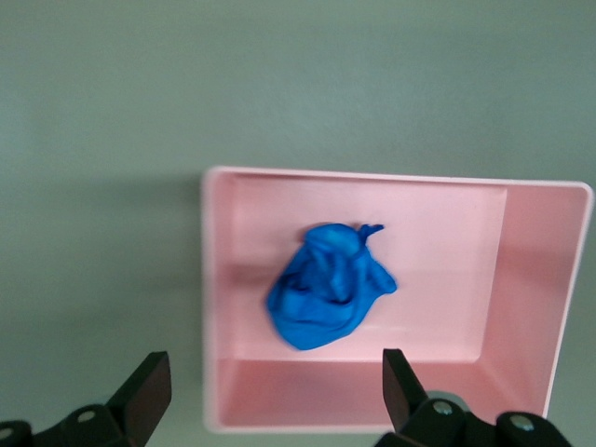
how much do we shift the wrist sideways to center the fingers on the wad
Give it in millimetres. Digits only. Count right as positive.
=> 41
How far is the wad beyond where the jaws currently end, along the gripper axis (millimetres)? Digits only.
=> 204
